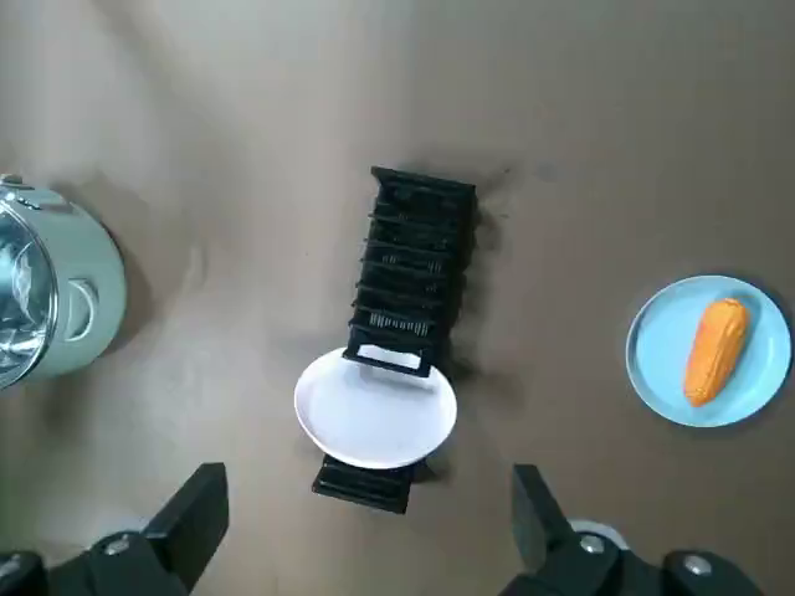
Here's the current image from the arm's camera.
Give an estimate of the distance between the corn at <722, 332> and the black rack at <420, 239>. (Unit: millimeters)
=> About 360 mm
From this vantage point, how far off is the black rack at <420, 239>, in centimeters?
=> About 58.6 cm
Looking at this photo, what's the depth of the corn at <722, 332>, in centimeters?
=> About 54.0 cm
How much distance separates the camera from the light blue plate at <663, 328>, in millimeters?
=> About 589 mm
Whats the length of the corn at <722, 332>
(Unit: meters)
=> About 0.133 m
